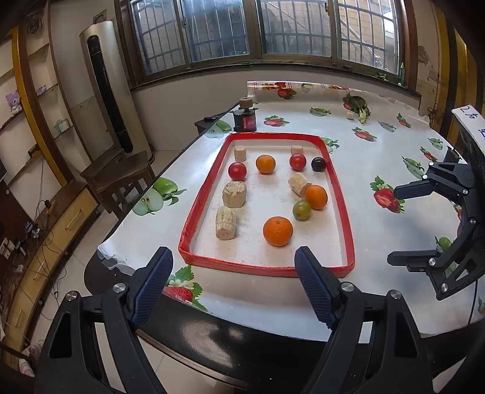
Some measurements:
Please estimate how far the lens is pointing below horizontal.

44°

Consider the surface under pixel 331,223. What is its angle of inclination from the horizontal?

2°

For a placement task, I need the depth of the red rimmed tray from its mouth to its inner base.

1.1in

